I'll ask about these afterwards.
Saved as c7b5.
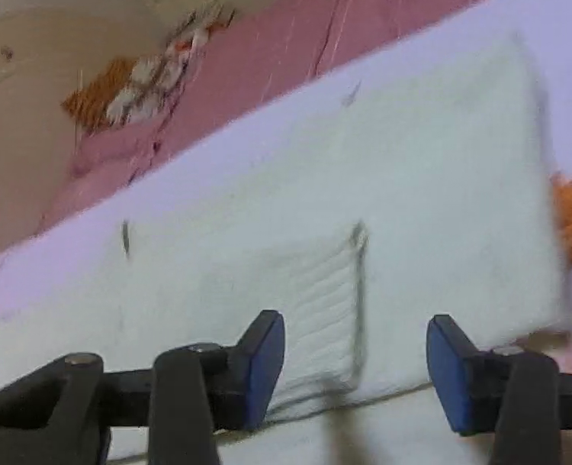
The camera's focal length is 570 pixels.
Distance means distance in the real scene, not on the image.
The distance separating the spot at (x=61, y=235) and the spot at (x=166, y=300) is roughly twenty-four centimetres.
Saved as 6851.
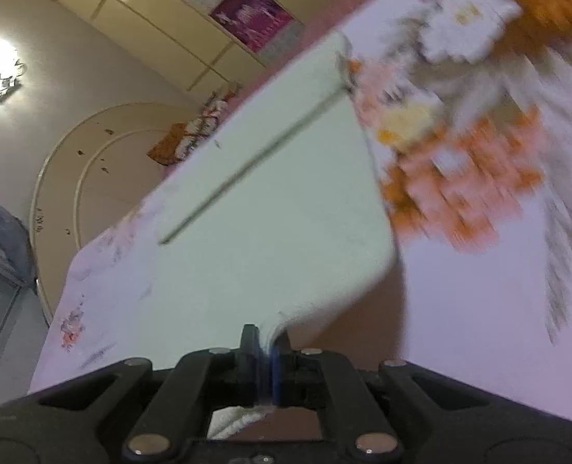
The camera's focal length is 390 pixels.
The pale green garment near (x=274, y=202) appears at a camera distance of forty-one centimetres.
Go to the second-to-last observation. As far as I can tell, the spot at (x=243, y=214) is thirty-three centimetres from the camera.
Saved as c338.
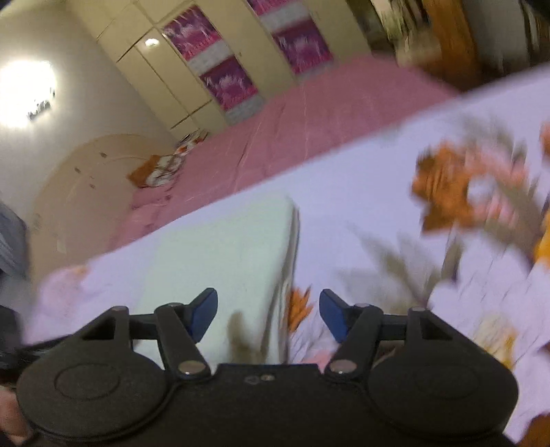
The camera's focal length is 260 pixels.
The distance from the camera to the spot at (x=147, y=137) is two hundred one centimetres.
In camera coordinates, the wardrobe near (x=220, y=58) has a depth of one hundred eighty-eight centimetres.
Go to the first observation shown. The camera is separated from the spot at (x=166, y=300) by thirty-two centimetres.
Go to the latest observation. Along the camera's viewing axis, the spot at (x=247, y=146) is one hundred twenty-seven centimetres out.
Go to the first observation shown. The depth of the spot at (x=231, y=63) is one hundred seventy-one centimetres.
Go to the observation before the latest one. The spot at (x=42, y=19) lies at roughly two hundred four centimetres from the camera.
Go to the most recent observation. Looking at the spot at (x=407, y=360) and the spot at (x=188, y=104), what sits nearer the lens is the spot at (x=407, y=360).
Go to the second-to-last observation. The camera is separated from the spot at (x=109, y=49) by two hundred forty-one centimetres.
